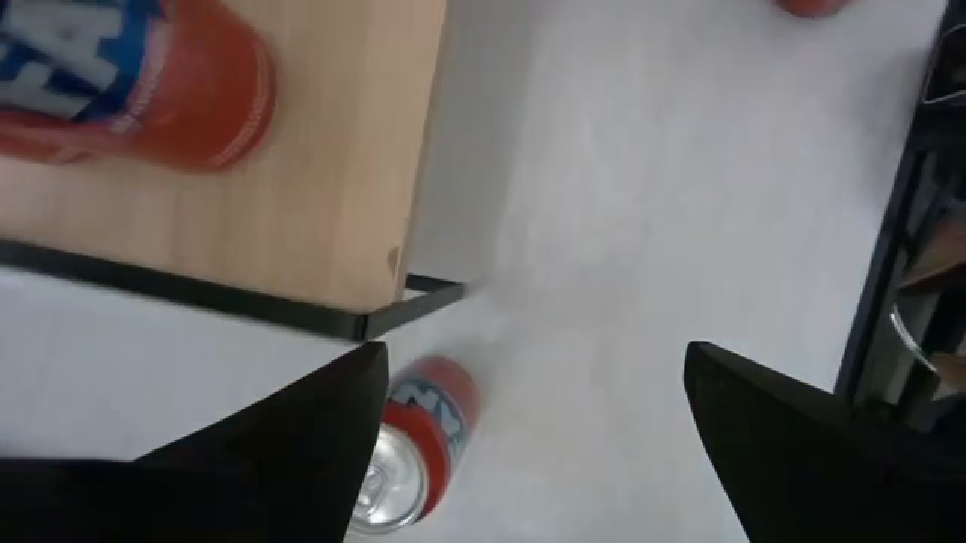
Query: Advance the TCP 3 cm along its approach direction: would it remain short of the can at (139, 76)? Answer yes or no.
Result: yes
Query: Gripper vs the can at (139, 76) in the camera picture: move up or move down to point straight at it?
Result: It's up.
Query: The can at (139, 76) sideways from the fingers: how far?
Result: Should be 11.3 cm to the left.
